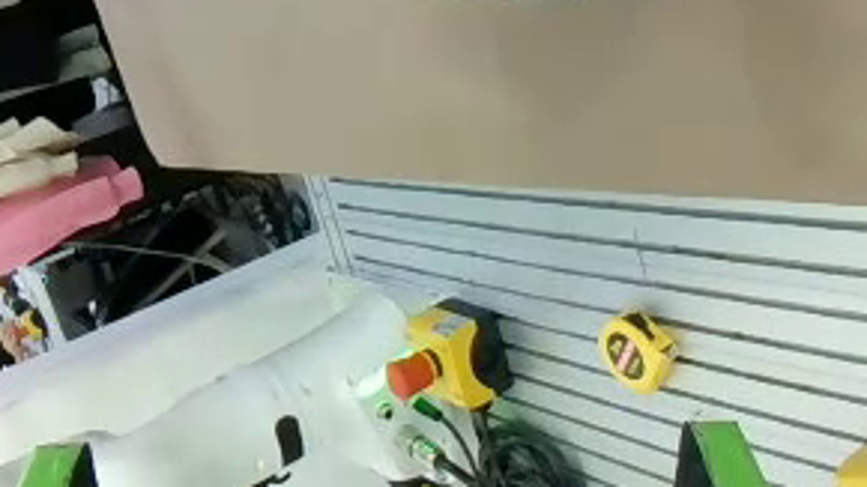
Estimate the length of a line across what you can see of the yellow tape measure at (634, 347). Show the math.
Physical size ≈ 6.1 cm
Edges: (606, 325), (669, 376)
Apparent size = √((669 - 606)² + (376 - 325)²) = 81 px
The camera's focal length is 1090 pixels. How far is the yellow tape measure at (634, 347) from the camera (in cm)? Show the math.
Distance from the camera = focal length × physical size / apparent size = 1090 × 6.1 / 81 = 82.1 cm
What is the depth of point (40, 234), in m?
1.99
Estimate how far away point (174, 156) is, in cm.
111.6
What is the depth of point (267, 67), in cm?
84.9
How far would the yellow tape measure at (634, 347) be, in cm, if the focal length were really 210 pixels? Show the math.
Distance from the camera = focal length × physical size / apparent size = 210 × 6.1 / 81 = 15.8 cm
